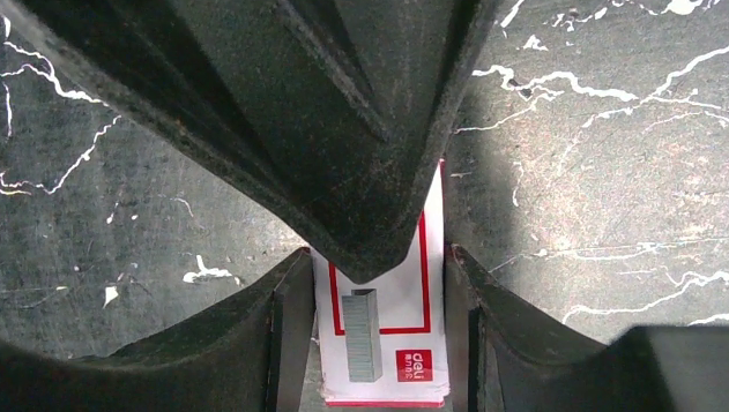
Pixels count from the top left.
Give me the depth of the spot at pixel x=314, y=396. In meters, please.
Looks like 0.165 meters.

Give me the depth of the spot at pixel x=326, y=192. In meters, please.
Looks like 0.088 meters.

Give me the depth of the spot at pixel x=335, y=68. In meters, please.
Looks like 0.073 meters.

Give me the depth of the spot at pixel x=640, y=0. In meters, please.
Looks like 0.133 meters.

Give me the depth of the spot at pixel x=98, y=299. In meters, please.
Looks like 0.174 meters.

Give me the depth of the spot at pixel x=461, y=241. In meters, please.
Looks like 0.151 meters.

